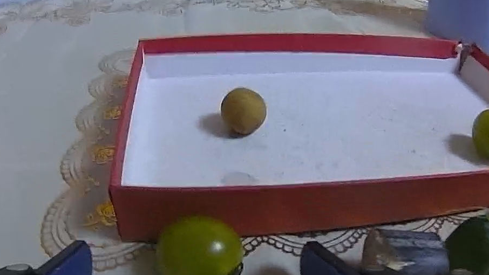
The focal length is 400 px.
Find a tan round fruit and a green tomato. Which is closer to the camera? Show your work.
Tan round fruit: pixel (242, 109), depth ≈ 23.9 cm
Green tomato: pixel (201, 252), depth ≈ 14.5 cm
Depths: 14.5 < 23.9
Answer: green tomato
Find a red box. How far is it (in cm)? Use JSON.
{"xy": [362, 111], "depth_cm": 27.5}
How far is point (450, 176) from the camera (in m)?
0.16
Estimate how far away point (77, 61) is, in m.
0.37
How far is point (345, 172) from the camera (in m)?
0.22
